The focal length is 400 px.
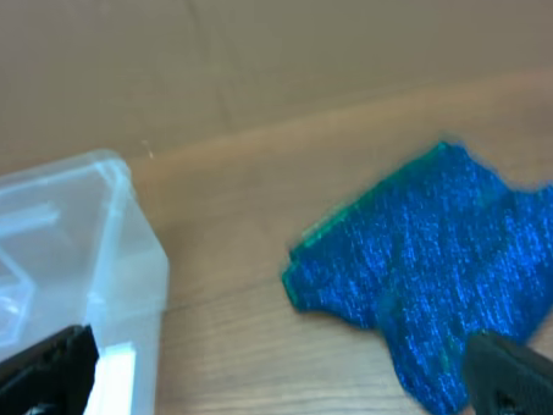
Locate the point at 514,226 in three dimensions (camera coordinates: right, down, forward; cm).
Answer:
(20.4, 1.6, 33.6)

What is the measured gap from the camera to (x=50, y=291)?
467 millimetres

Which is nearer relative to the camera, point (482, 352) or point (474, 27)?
point (482, 352)

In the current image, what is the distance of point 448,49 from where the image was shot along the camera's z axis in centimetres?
52.8

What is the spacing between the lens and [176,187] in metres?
0.54

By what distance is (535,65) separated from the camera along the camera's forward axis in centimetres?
53.6

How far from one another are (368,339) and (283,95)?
0.36 m

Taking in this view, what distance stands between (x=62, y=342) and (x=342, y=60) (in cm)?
52.0

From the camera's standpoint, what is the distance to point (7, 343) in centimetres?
43.0

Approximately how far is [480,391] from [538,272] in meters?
0.28

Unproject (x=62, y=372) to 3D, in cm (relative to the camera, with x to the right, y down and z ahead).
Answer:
(-4.4, 3.4, 8.2)

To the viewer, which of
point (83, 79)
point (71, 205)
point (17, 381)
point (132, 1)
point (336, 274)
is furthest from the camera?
point (83, 79)

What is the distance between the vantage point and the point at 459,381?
294mm

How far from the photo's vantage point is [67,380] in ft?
0.28

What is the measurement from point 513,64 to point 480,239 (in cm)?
34.7

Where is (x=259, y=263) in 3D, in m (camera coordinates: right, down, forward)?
(-0.018, 0.060, 0.429)

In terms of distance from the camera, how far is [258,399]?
1.108 feet

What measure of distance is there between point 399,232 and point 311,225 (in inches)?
4.29

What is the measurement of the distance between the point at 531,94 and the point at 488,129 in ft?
0.29

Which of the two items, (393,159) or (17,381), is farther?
(393,159)

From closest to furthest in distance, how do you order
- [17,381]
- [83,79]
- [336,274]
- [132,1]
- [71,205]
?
[17,381] → [336,274] → [71,205] → [132,1] → [83,79]

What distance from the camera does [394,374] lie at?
325mm
